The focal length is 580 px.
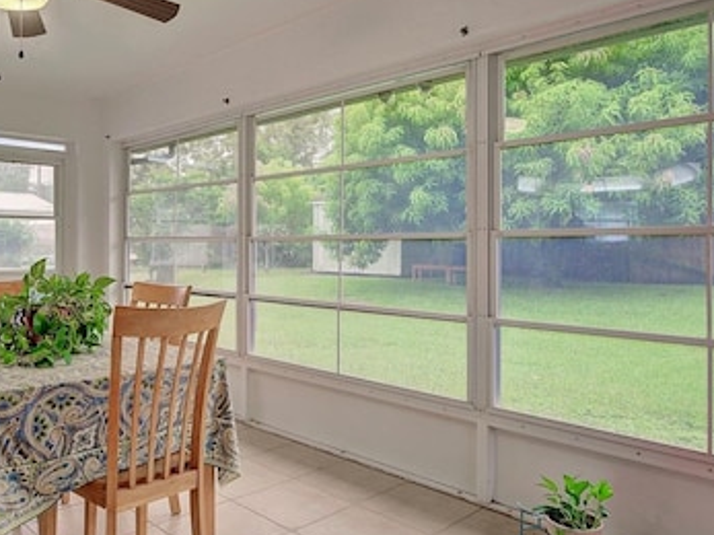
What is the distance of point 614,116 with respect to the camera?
273 cm

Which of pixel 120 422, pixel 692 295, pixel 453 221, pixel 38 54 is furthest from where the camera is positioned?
pixel 38 54

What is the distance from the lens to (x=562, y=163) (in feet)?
9.32

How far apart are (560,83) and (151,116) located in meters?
3.39

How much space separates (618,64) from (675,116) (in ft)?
1.12

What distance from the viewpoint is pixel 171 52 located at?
4135 millimetres

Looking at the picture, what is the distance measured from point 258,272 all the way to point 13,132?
2765mm

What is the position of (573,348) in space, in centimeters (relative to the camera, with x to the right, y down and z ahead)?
(95, 36, 284)

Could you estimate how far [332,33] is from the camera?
3.46 metres

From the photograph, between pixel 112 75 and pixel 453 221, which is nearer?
pixel 453 221

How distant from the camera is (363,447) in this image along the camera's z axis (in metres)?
3.52

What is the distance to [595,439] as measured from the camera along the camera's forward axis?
2.70 meters

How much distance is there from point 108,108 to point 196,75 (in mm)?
1508

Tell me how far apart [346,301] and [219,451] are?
1.57 m

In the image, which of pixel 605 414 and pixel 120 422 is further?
pixel 605 414

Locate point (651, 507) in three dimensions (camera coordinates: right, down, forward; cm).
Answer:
(115, 96, 260)

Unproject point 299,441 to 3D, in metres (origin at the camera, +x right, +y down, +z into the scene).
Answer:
(-0.40, 1.13, 3.83)

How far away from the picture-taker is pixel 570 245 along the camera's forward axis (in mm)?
2837

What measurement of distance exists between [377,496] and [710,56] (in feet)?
8.02

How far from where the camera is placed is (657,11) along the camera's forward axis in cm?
255

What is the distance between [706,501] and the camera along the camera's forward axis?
2.49m

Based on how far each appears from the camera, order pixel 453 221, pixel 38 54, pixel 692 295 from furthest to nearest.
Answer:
pixel 38 54 → pixel 453 221 → pixel 692 295

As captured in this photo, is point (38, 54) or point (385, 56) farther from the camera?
point (38, 54)
